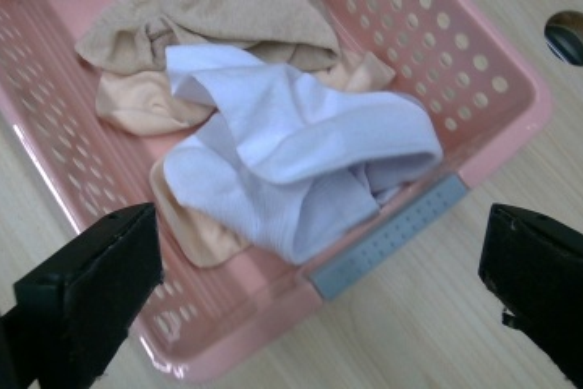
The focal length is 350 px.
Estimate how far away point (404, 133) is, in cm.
18.9
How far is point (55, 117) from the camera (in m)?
0.188
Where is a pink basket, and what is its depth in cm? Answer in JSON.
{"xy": [488, 112], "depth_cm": 19.4}
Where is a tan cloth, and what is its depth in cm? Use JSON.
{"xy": [280, 28], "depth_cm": 22.6}
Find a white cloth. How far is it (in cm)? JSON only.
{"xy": [303, 148], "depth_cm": 18.4}
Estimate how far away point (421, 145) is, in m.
0.185
